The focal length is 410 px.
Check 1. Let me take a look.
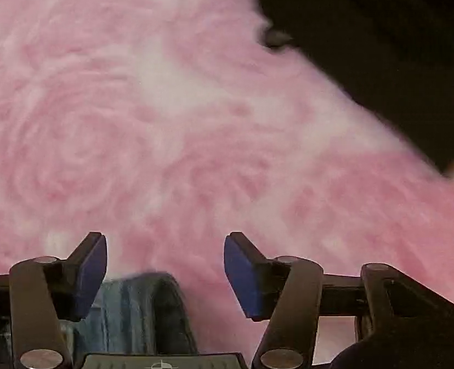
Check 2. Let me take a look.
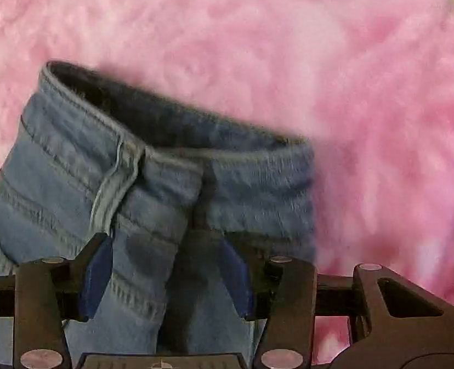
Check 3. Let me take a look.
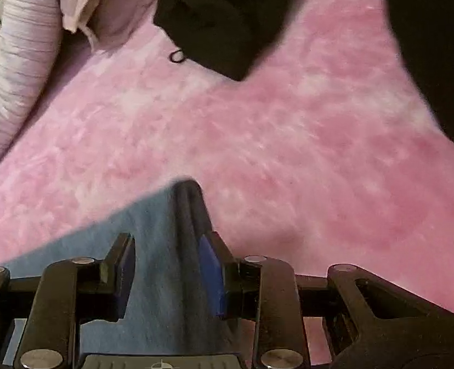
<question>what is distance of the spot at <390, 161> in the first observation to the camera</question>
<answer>228 mm.</answer>
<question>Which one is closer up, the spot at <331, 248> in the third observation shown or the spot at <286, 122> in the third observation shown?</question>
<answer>The spot at <331, 248> in the third observation shown.</answer>
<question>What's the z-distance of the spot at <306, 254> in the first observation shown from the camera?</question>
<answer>212 mm.</answer>
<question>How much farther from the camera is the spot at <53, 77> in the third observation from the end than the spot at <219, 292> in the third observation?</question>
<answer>205 mm.</answer>
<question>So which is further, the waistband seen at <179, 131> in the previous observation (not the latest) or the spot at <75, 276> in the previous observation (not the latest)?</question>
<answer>The waistband seen at <179, 131> in the previous observation (not the latest).</answer>
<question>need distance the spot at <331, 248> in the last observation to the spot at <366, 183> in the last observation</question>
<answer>43 mm.</answer>
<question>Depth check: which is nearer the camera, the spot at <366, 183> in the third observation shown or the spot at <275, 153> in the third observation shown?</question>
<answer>The spot at <366, 183> in the third observation shown.</answer>
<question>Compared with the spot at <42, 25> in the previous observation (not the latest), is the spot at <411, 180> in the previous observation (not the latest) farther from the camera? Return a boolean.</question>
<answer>False</answer>
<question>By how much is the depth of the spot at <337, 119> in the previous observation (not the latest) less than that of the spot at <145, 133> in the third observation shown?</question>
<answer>268 mm.</answer>
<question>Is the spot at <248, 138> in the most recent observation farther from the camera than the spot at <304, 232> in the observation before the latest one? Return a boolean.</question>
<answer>True</answer>
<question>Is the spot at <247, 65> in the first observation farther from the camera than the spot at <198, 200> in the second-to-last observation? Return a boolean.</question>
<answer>True</answer>
